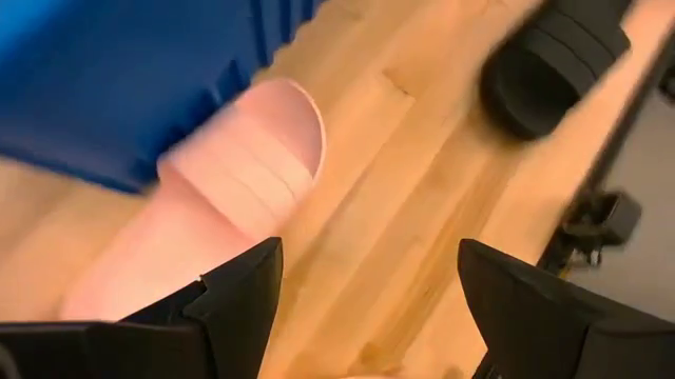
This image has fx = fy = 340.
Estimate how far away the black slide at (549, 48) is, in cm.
31.0
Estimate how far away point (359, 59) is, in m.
0.331
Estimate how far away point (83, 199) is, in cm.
27.8
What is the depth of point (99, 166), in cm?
19.4
